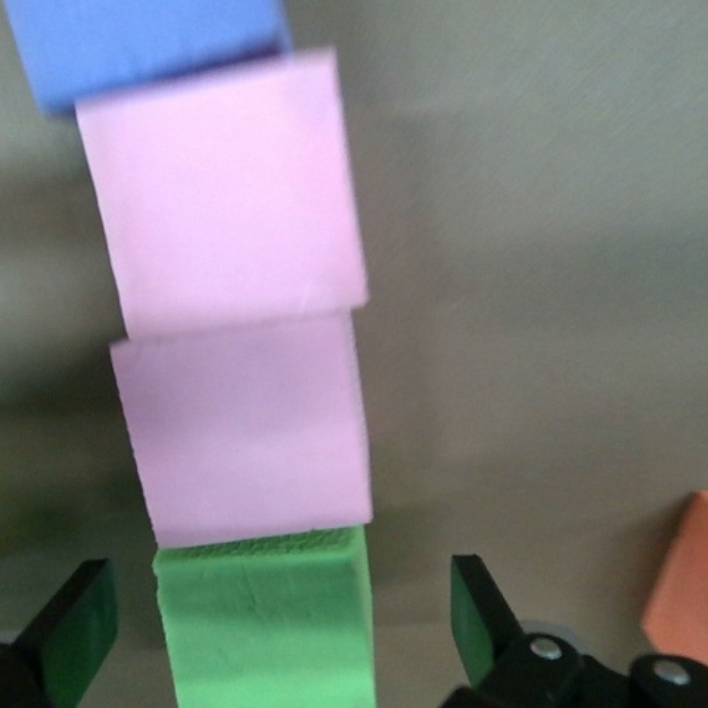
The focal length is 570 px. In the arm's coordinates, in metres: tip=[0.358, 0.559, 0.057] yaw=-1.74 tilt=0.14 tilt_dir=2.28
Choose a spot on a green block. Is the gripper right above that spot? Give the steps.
Green block: pixel (269, 627)
Spot straight below the gripper: (286, 564)
Error right in the image ≈ -0.005 m
Error up in the image ≈ -0.018 m
Image right, in the arm's axes = (cos(yaw), sin(yaw)) = (cos(-1.74), sin(-1.74)) = (-0.168, -0.986)
Image up, in the arm's axes = (-sin(yaw), cos(yaw)) = (0.986, -0.168)
Move = error right · image right + error up · image up = -0.005 · (-0.168, -0.986) + (-0.018) · (0.986, -0.168) = (-0.017, 0.008) m
New position = tip + move = (0.358, 0.559) + (-0.017, 0.008) = (0.341, 0.567) m
Distance to move = √((-0.017)² + 0.008²) = 0.019 m
Lined up (within 0.02 m)? 0.019 < 0.02, so yes
